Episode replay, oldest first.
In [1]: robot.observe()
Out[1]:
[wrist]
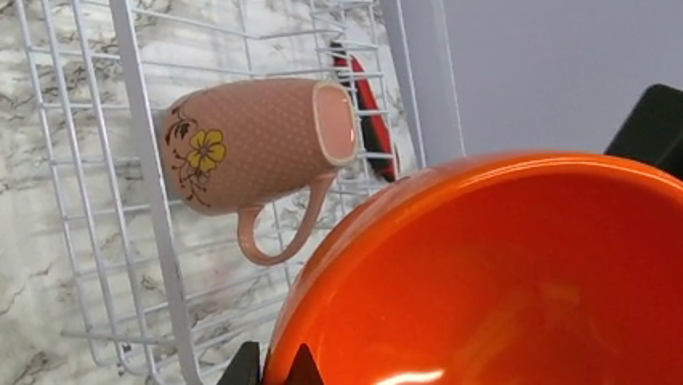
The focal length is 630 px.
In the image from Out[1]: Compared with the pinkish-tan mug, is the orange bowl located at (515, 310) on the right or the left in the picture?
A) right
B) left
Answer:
A
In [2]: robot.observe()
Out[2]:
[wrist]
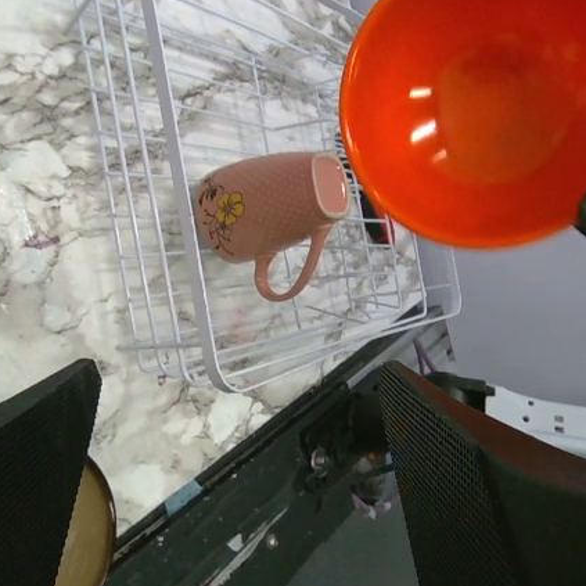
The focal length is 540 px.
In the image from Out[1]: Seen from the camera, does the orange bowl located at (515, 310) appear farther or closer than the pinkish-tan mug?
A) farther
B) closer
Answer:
B
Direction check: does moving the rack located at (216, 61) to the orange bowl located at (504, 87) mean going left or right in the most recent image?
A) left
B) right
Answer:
B
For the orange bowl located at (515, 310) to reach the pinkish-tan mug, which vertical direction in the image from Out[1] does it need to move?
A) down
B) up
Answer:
B
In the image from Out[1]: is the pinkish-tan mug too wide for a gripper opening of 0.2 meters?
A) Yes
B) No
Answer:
B
